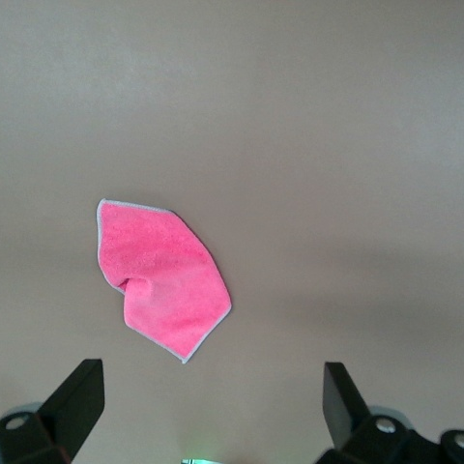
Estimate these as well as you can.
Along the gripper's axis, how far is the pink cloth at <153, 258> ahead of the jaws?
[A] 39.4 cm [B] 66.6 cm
A
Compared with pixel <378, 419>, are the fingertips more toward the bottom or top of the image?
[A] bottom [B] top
B
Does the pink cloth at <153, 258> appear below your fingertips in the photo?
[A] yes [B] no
B
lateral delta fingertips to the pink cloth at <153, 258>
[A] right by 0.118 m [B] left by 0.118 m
B
